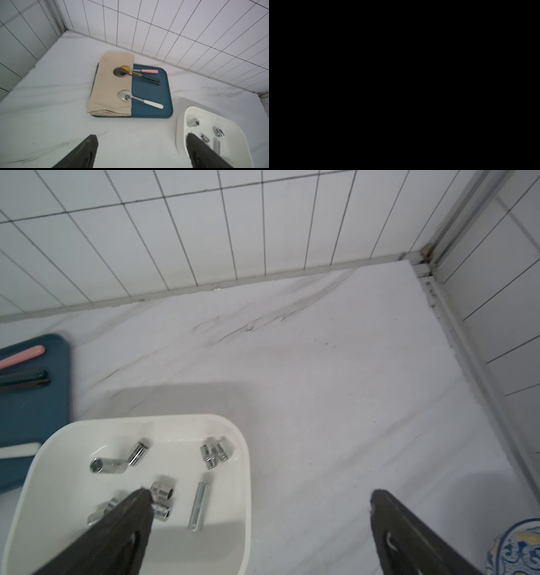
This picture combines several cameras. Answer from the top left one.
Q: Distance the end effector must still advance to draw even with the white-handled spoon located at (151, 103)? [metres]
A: The approach depth from the fingertips to the white-handled spoon located at (151, 103) is about 0.223m.
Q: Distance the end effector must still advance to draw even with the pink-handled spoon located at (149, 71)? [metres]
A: The approach depth from the fingertips to the pink-handled spoon located at (149, 71) is about 0.346m.
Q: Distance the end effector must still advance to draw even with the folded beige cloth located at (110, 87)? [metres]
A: The approach depth from the fingertips to the folded beige cloth located at (110, 87) is about 0.242m.
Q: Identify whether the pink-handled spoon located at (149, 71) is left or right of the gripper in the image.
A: Horizontally, the pink-handled spoon located at (149, 71) is offset from the gripper to the right.
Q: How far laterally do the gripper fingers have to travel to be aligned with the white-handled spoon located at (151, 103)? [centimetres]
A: The horizontal offset in the image from the tool tip to the white-handled spoon located at (151, 103) is 5.1cm to the right.
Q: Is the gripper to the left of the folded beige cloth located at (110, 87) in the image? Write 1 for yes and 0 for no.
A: 0
